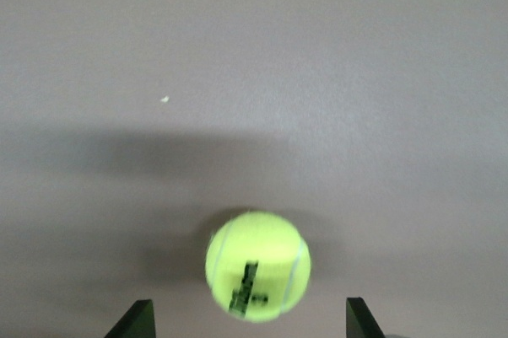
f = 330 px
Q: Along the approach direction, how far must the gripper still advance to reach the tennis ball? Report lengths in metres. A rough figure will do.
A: About 0.03 m.
